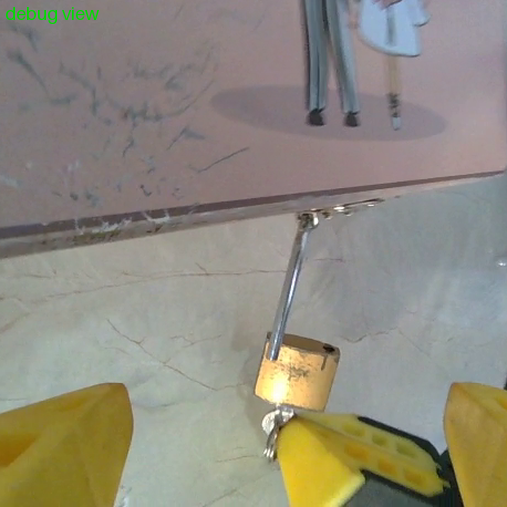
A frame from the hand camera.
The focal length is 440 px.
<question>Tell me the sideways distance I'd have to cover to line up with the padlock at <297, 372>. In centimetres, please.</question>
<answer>right 0.4 centimetres</answer>
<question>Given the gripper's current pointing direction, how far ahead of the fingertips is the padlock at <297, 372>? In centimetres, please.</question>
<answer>6.2 centimetres</answer>
